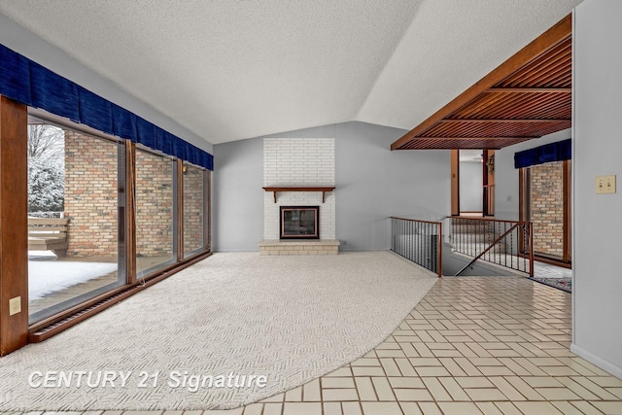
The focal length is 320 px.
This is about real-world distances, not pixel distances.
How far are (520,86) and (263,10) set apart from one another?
118 inches

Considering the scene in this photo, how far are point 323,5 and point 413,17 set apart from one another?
1.08 metres

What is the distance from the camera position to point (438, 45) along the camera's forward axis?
378 cm

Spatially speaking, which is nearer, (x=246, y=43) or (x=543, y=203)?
(x=246, y=43)

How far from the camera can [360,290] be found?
416cm

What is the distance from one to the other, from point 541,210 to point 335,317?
224 inches

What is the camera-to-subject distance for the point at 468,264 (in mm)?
6078

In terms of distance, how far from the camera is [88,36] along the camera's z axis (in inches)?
109

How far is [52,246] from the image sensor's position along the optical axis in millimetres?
3271

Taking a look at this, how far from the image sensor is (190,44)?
10.4 ft

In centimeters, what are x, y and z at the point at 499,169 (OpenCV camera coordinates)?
(425, -86, 715)

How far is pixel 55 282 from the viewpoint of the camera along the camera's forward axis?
329 centimetres

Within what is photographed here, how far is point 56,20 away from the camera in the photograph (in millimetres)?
2512

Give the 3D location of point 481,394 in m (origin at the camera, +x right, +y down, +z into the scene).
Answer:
(1.01, 1.11, 1.87)

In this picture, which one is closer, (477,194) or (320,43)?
(320,43)

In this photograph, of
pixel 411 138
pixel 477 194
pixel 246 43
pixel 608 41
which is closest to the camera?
pixel 608 41

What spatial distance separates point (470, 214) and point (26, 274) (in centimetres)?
1208

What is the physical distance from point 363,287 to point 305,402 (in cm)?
261

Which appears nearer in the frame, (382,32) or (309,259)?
(382,32)

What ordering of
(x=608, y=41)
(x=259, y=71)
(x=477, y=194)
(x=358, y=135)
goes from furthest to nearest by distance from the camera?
(x=477, y=194) > (x=358, y=135) > (x=259, y=71) > (x=608, y=41)

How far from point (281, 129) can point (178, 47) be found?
414 centimetres

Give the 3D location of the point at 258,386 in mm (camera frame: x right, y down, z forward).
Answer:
(-327, 1104, 1954)

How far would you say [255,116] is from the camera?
19.5 feet
